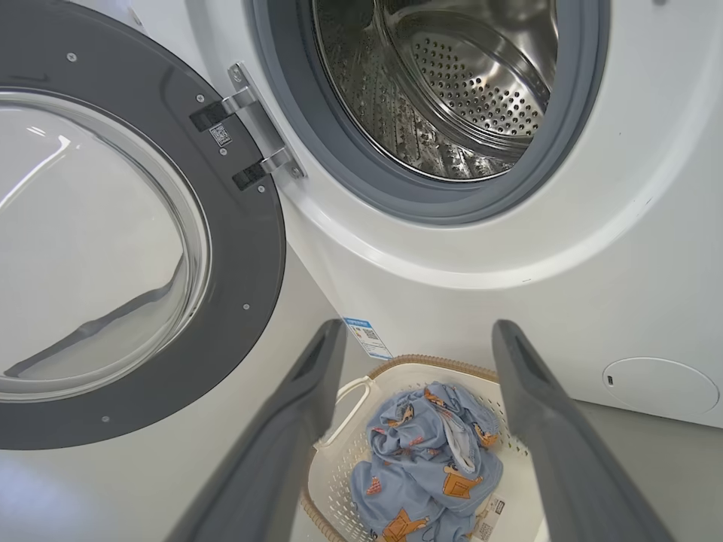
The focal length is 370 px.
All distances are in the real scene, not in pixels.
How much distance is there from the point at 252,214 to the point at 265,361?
50.8cm

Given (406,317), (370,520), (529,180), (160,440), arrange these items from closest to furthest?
(529,180) < (370,520) < (406,317) < (160,440)

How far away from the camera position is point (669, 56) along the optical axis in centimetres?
18.6

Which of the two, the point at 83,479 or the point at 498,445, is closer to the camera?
the point at 498,445

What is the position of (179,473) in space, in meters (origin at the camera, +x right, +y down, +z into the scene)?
(-0.327, 0.365, 0.695)

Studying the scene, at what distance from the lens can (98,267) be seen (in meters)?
0.408

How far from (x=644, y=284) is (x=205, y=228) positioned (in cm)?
42.0

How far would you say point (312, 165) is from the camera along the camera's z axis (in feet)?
1.435

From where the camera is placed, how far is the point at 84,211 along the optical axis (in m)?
0.386

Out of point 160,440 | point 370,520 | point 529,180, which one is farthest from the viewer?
point 160,440

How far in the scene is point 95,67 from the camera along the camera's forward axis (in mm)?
341

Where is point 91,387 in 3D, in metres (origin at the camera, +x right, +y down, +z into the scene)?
(-0.294, 0.127, 0.429)

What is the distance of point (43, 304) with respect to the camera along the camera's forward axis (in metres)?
0.404

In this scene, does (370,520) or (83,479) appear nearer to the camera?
(370,520)

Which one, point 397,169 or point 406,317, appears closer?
point 397,169

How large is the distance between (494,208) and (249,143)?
0.274 meters

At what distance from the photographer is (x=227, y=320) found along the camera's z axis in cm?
45.8

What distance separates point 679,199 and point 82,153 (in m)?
0.495

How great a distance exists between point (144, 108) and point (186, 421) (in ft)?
2.167

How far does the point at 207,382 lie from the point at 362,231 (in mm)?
267

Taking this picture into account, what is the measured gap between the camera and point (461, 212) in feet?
1.179

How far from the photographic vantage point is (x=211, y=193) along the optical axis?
0.406 m

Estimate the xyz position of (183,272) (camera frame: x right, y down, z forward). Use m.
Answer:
(-0.193, 0.002, 0.425)
